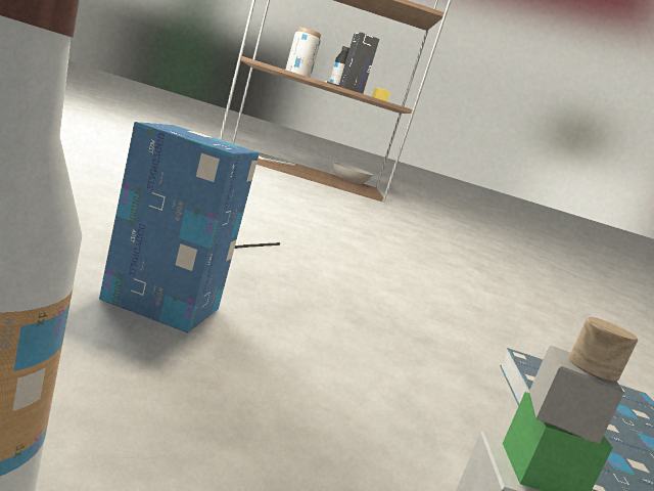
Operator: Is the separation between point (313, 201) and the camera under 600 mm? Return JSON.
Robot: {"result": false}
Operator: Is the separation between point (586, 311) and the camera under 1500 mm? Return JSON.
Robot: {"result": true}
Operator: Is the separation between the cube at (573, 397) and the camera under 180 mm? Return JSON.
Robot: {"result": false}
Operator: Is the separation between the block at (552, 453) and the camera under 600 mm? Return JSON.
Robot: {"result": true}
